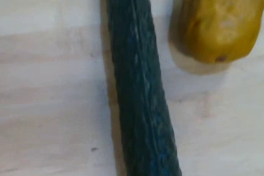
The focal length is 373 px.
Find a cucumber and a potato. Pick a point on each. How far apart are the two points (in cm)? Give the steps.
Cucumber: at (149, 137), depth ≈ 25.7 cm
Potato: at (219, 27), depth ≈ 27.1 cm
Difference across the image ≈ 9.5 cm
Depth difference = 27.1 - 25.7 = 1.4 cm
Total distance = √(difference across the image² + depth difference²) = √(9.5² + 1.4²) = 9.6 cm
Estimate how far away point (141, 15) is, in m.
0.281
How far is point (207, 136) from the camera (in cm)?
30.4
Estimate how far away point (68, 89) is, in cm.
30.2
